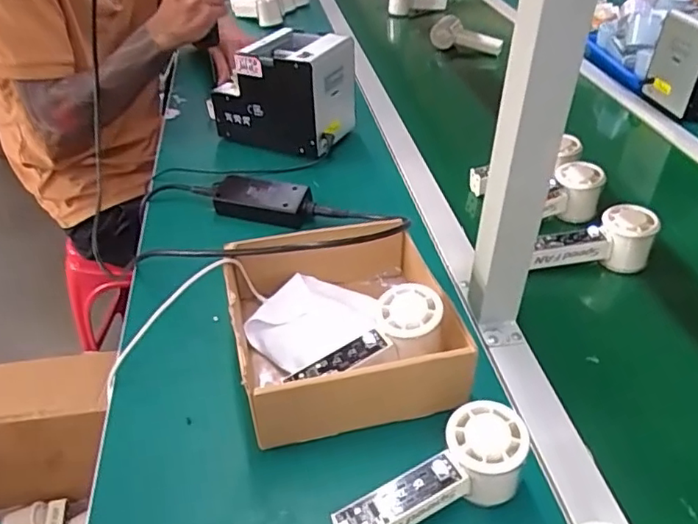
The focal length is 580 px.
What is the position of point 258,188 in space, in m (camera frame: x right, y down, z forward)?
(-0.111, -0.090, 0.710)

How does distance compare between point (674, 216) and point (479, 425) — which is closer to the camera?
point (479, 425)

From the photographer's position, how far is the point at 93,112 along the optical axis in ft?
2.911

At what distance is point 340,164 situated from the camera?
82.9 centimetres

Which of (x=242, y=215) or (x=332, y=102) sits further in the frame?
(x=332, y=102)

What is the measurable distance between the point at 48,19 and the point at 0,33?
7.6 centimetres

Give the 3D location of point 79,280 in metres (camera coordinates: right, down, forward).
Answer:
(-0.545, 0.038, 1.174)

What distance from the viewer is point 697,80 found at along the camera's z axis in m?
0.896

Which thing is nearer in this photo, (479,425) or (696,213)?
(479,425)

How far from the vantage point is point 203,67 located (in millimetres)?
1184

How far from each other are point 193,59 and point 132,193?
326 millimetres

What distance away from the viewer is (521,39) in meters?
0.434

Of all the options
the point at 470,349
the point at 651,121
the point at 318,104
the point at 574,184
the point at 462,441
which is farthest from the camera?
the point at 651,121

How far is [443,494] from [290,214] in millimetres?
395

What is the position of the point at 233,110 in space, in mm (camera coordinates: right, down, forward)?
(-169, -222, 847)

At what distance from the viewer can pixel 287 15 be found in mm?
1376

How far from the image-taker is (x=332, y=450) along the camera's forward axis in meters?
0.484

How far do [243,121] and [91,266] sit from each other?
0.507m

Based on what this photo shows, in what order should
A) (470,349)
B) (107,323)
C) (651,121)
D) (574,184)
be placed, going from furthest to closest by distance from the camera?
(107,323) → (651,121) → (574,184) → (470,349)

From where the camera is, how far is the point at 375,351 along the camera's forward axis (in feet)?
1.588

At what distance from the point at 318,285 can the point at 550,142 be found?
0.899 feet

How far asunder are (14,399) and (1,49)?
522 millimetres

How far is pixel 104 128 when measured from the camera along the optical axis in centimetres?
94.0
